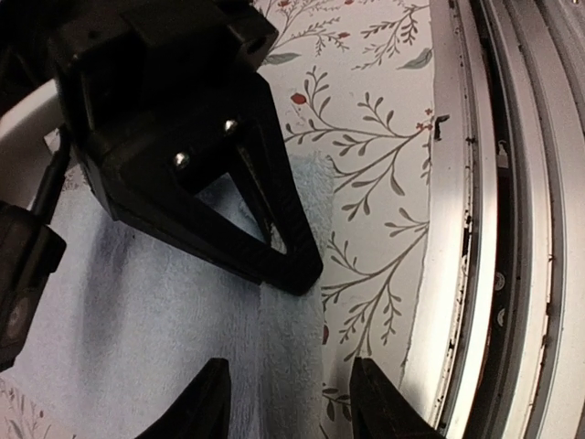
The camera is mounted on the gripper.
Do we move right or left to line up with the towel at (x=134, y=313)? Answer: left
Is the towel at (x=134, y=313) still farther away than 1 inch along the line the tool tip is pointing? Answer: yes
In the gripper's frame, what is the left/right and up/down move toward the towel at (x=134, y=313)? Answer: left by 0.089 m / down by 0.031 m
